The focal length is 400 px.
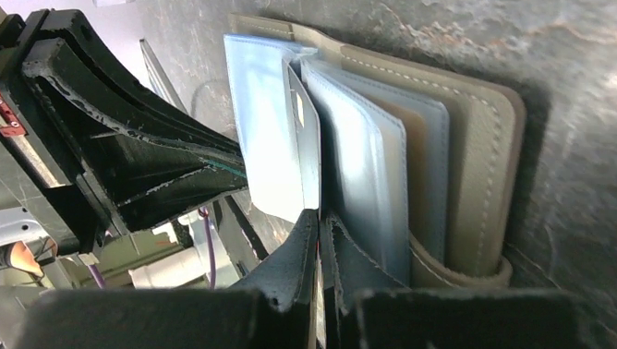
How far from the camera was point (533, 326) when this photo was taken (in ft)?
0.10

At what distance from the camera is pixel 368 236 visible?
0.12 metres

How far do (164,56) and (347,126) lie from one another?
45.1 centimetres

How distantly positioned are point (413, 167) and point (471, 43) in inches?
1.40

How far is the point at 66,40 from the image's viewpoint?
0.542 ft

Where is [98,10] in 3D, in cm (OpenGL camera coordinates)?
(-34.6, 27.1, -66.5)

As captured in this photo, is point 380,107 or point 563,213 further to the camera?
point 380,107

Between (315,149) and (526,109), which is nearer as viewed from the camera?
(526,109)

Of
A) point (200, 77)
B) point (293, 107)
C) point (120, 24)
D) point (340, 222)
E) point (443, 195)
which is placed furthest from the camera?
point (120, 24)

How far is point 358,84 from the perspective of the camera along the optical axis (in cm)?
11.8

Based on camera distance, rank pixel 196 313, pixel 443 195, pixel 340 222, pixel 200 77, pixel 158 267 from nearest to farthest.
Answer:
pixel 196 313
pixel 443 195
pixel 340 222
pixel 200 77
pixel 158 267

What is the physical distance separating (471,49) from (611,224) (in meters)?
0.04

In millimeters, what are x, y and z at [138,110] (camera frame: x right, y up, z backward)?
(-78, 29, -185)

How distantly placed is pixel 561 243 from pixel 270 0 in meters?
0.14

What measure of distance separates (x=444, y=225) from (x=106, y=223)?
6.63 inches

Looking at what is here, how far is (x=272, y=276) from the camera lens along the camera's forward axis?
85 millimetres

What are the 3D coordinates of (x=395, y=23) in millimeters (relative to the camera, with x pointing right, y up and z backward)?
(23, 39, -103)

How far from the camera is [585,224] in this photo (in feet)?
0.24

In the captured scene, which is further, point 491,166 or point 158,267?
point 158,267

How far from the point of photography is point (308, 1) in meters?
0.14

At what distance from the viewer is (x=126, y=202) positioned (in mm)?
197

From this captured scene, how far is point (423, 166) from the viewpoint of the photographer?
0.10 meters

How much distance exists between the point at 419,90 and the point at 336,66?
0.132 ft
